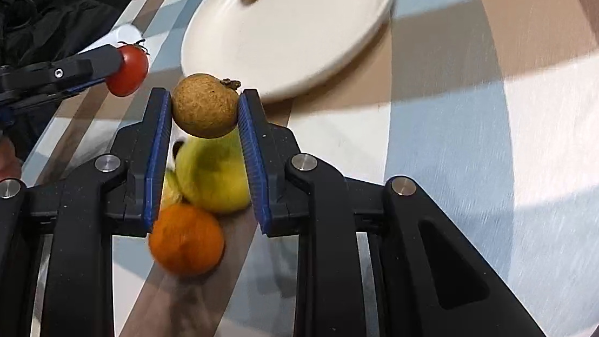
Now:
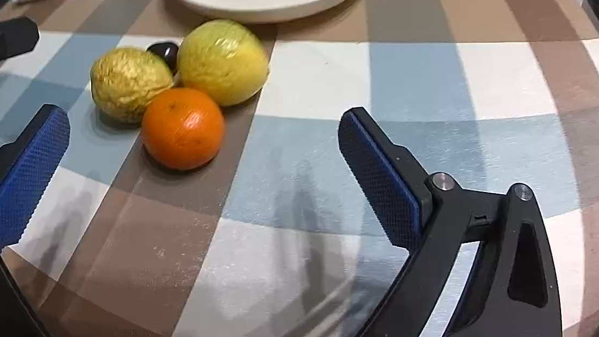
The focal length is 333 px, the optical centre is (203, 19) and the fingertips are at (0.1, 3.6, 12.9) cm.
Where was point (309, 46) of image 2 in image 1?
[324, 121]
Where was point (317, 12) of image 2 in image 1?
[332, 75]
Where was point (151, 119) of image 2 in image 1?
[155, 238]
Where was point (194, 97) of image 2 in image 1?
[185, 215]
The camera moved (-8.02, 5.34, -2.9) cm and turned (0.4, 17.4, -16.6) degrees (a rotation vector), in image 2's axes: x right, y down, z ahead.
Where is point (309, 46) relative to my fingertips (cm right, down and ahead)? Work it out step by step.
In image 1: (324, 121)
Lens distortion: significant, but it mostly cancels in the depth
Corrected for the turn = (324, 121) rotated by (-0.4, -17.4, 16.6) degrees = (187, 134)
Parallax in x = 187 - 309 = -122 px
Pixels from centre = 187 - 203 = -16 px
Depth = (focal length · move right - pixels from centre · move ahead) / parallax = (333 · (-8.02) - (-16) · (-2.9)) / (-122) = (-2670.66 - 46.4) / (-122) = -2717.06 / (-122) = 22.3 cm
Right of the camera ≈ 7.4 cm
Down from the camera ≈ 1.9 cm
Offset = (right, down, depth) - fingertips = (7.4, 1.9, 22.3) - (0.1, 3.6, 12.9) = (7.3, -1.7, 9.4) cm
Would the fingertips close on that exact spot? no
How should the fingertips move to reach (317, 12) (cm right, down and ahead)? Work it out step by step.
In image 1: (332, 75)
Lens distortion: small
Corrected for the turn = (332, 75) rotated by (-0.4, -17.4, 16.6) degrees = (206, 93)
Parallax in x = 206 - 317 = -111 px
Pixels from centre = 206 - 203 = 3 px
Depth = (focal length · move right - pixels from centre · move ahead) / parallax = (333 · (-8.02) - 3 · (-2.9)) / (-111) = (-2670.66 - (-8.7)) / (-111) = -2661.96 / (-111) = 24.0 cm
Right of the camera ≈ 8.6 cm
Down from the camera ≈ -0.6 cm
Offset = (right, down, depth) - fingertips = (8.6, -0.6, 24.0) - (0.1, 3.6, 12.9) = (8.5, -4.2, 11.1) cm
Would the fingertips close on that exact spot? no
